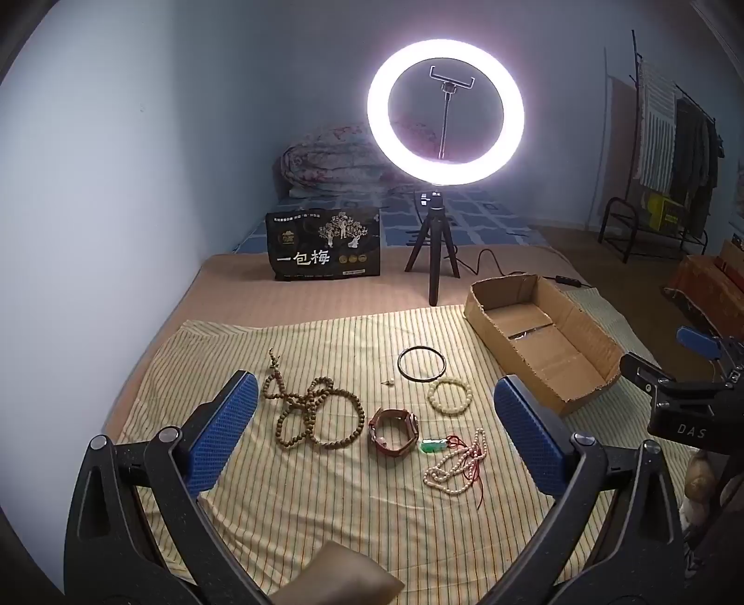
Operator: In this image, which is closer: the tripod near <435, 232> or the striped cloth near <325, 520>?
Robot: striped cloth
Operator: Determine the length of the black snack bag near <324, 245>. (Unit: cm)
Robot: 23.2
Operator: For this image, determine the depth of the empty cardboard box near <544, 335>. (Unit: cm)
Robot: 42.1
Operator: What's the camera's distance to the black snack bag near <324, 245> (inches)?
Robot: 22.3
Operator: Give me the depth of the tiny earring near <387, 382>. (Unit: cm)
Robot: 37.0
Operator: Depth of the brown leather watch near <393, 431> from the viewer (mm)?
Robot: 309
